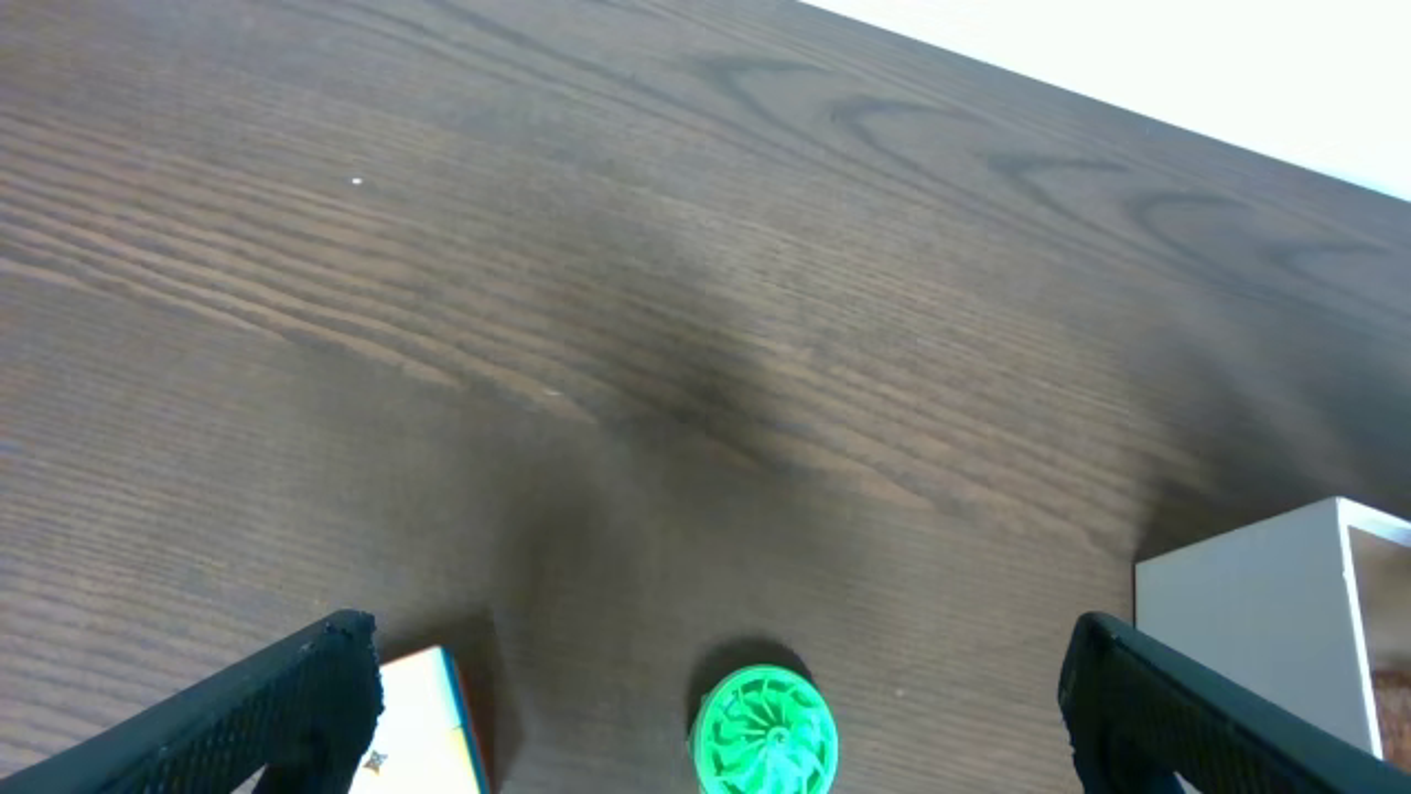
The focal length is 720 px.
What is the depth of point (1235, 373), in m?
0.419
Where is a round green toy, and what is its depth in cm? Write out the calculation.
Location: (766, 731)
Endpoints: (693, 730), (834, 730)
Size in pixels = 834 - 693 = 141 px
True size ≈ 5.1 cm
Depth = focal length × true size / size in pixels = 720 × 5.1 / 141 = 26.0 cm
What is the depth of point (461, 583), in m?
0.277
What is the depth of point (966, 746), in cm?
28.9
